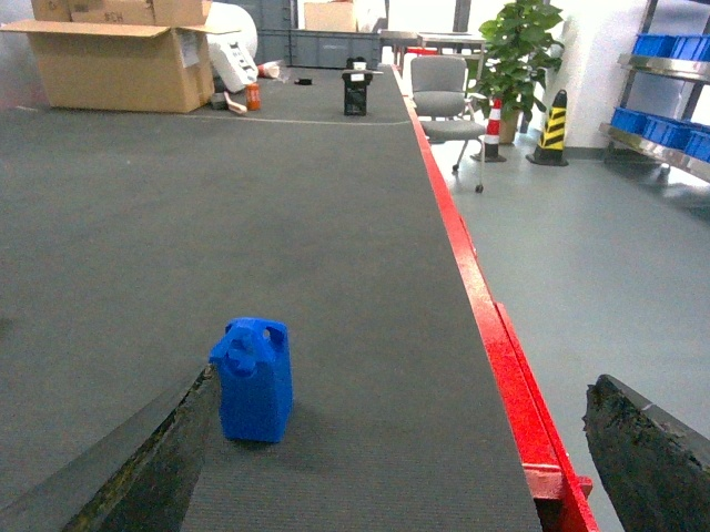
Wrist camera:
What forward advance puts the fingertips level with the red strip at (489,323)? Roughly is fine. 0.33 metres
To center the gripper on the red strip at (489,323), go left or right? Right
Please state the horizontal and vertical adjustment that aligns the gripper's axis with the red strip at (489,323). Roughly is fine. 0.13 metres to the right, 0.22 metres down
